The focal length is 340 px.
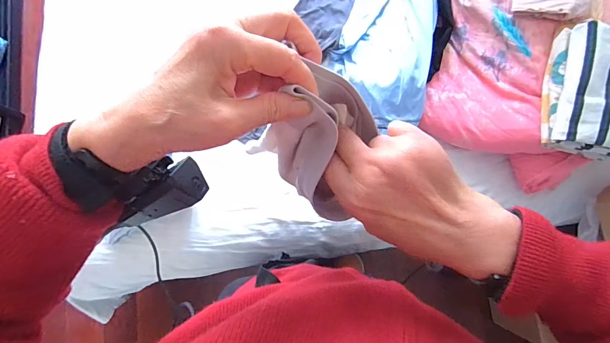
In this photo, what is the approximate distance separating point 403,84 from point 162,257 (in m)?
0.68

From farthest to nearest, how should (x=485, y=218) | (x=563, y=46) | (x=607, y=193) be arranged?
(x=607, y=193), (x=563, y=46), (x=485, y=218)

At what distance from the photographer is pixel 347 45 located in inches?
31.93

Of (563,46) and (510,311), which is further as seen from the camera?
(563,46)

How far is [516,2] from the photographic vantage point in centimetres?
70.4

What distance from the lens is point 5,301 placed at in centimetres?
22.4

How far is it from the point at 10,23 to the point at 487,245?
2008 mm

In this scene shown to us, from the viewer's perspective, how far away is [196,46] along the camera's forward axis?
19.0 cm

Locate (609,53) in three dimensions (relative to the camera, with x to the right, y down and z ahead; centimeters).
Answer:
(55.6, -21.7, 59.5)

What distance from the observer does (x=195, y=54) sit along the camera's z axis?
0.628 feet

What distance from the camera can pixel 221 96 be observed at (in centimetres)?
20.3

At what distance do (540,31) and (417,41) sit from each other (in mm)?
257

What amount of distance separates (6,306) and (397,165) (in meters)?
0.26

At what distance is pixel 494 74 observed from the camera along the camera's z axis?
2.423 feet

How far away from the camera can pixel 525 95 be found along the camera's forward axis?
2.326 ft

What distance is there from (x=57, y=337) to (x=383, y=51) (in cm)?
153.0

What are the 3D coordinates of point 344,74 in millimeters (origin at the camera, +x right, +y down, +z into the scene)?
(94, -232, 812)

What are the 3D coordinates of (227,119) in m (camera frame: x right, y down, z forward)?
(-0.043, -0.029, 0.195)

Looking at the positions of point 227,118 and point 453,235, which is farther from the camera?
point 453,235

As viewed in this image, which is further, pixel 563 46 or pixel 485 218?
pixel 563 46

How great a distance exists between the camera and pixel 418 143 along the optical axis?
23.1 cm

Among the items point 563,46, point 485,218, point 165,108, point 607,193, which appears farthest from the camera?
point 607,193

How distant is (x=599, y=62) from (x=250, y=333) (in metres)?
0.75
